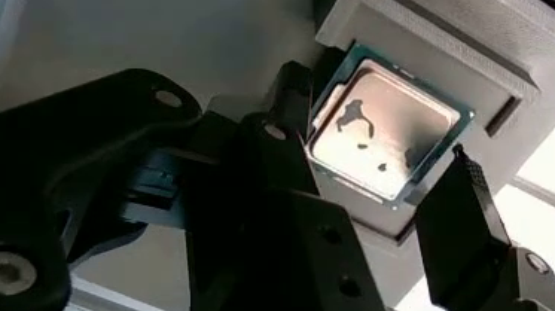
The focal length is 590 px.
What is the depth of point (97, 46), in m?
0.154
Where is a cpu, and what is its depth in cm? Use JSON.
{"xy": [384, 128], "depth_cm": 15.4}
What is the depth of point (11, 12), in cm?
14.7
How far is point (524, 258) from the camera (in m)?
0.123
